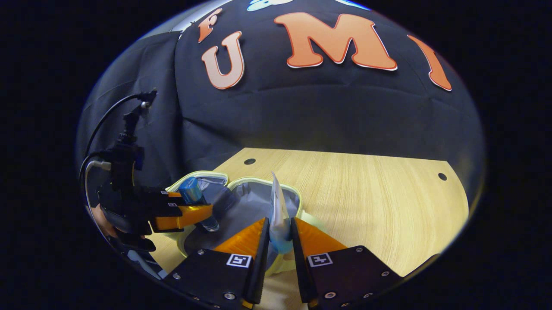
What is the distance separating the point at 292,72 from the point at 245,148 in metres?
0.484

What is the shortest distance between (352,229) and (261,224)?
0.233 metres

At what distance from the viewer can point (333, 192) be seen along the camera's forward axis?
35.8cm

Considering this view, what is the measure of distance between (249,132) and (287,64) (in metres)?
0.375

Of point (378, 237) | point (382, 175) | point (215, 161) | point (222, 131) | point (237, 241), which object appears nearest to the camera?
point (237, 241)

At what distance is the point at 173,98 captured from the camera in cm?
59.0

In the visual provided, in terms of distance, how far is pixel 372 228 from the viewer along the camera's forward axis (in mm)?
218

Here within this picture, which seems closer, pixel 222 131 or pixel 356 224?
pixel 356 224

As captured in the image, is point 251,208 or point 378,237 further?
point 251,208

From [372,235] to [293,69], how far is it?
55.5 centimetres

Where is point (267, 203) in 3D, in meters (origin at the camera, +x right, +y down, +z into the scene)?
(-0.027, 0.136, 0.350)

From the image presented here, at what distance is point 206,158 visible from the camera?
2.571 ft

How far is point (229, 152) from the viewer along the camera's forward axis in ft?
2.479

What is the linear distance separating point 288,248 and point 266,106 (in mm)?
504

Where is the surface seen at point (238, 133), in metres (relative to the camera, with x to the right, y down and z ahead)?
(-0.192, -0.139, 0.646)

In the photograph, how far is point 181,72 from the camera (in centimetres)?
51.7

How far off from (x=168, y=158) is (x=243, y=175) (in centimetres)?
51.4

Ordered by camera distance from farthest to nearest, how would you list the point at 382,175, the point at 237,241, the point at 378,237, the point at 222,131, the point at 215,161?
1. the point at 215,161
2. the point at 222,131
3. the point at 382,175
4. the point at 378,237
5. the point at 237,241

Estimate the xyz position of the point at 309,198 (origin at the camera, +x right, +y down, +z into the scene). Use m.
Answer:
(0.087, 0.122, 0.356)

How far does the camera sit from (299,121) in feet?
1.610

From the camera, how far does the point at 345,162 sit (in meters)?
0.475

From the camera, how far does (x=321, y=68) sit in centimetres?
32.2

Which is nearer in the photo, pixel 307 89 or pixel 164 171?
pixel 307 89
